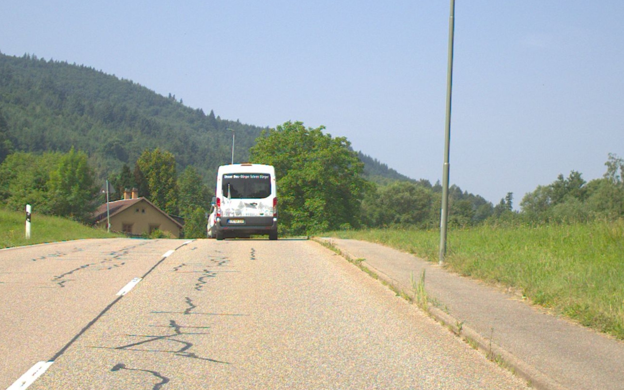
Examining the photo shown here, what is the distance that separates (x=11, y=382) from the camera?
12.2 meters

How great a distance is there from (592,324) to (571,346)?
7.36ft

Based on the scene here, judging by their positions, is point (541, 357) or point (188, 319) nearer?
point (541, 357)

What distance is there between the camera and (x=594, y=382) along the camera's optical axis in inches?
480

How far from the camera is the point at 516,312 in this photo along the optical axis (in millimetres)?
18861

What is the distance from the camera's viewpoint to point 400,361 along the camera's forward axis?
14.2m

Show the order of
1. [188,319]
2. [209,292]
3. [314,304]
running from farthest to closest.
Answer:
[209,292] > [314,304] > [188,319]

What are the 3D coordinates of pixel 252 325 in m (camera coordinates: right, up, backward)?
(-0.64, -1.38, -17.66)

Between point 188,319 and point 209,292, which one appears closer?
point 188,319

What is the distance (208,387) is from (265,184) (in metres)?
40.8

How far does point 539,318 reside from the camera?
1821 centimetres

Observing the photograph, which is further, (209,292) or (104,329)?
(209,292)

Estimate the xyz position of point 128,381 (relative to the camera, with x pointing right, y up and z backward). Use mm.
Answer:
(-1379, -1389, -12418)

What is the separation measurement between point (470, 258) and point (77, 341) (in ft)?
45.0

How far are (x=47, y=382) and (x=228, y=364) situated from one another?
75.7 inches

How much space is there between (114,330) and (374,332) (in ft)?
8.65

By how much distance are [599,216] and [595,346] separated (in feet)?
53.1

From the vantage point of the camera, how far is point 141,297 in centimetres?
2129

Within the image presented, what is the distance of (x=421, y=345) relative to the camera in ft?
51.5

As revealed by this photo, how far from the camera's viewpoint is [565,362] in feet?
44.5

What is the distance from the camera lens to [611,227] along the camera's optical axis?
29261 millimetres

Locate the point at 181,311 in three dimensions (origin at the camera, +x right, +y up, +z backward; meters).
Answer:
(-1.49, -1.33, -19.00)

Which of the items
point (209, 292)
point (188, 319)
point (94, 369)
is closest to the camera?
point (94, 369)
